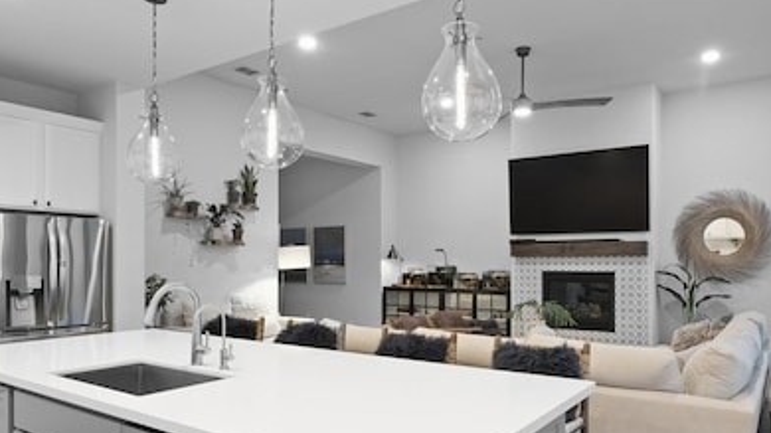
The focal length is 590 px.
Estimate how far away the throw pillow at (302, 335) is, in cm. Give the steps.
Edge pixels: (277, 335), (338, 342)
Actual span: about 39.2 cm
Span in pixels = sqrt((338 - 277)^2 + (342 - 335)^2) = 61 px
Distance from the camera = focal length * actual span / span in pixels = 590 * 39.2 / 61 = 379.1 cm
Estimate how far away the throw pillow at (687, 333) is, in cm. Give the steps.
Edge pixels: (669, 343), (710, 326)
Actual span: about 35.3 cm
Span in pixels = sqrt((710 - 669)^2 + (343 - 326)^2) = 44 px
Distance from the camera = focal length * actual span / span in pixels = 590 * 35.3 / 44 = 473.3 cm
